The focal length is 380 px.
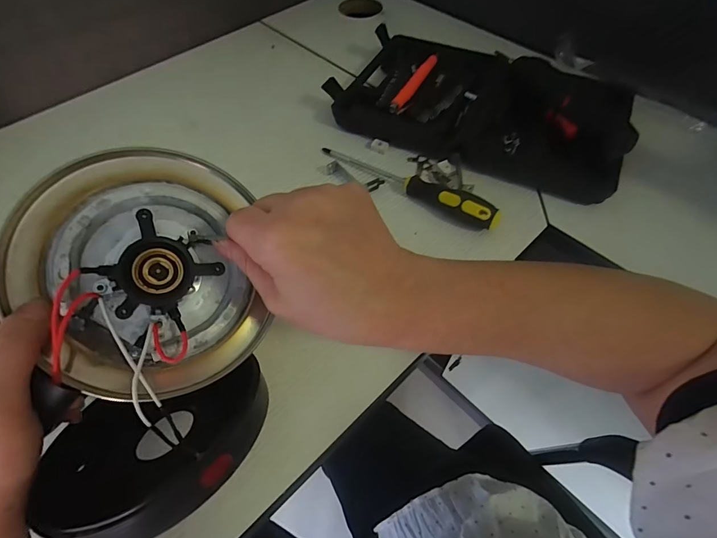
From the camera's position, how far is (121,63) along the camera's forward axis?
580 millimetres

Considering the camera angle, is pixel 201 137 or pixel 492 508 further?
pixel 201 137

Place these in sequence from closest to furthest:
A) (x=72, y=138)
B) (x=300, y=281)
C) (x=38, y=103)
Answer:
(x=300, y=281), (x=72, y=138), (x=38, y=103)

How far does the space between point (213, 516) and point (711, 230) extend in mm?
602

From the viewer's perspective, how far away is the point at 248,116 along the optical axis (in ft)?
1.695

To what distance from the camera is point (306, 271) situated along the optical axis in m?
0.174

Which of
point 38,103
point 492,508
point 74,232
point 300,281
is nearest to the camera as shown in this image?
point 300,281

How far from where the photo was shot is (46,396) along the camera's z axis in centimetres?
19.5

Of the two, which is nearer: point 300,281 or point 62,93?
point 300,281

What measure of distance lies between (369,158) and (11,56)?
488 mm

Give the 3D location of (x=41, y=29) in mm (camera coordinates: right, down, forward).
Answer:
(-421, -318, 505)

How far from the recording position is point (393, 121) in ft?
1.576

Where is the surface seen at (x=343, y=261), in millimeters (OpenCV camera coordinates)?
(-7, -4, 177)

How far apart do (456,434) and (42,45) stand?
3.586 feet

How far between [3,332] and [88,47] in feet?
1.806

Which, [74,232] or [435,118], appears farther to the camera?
[435,118]

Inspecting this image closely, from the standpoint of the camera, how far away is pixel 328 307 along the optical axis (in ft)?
0.599

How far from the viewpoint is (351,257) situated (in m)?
0.179

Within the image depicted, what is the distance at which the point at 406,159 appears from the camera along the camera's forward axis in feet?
1.528

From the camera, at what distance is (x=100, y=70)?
56.9cm

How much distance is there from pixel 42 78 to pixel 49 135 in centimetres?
11.9

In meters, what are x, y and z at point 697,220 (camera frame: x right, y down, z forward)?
(0.417, -0.059, 0.466)

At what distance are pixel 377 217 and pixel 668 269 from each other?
22.18 inches
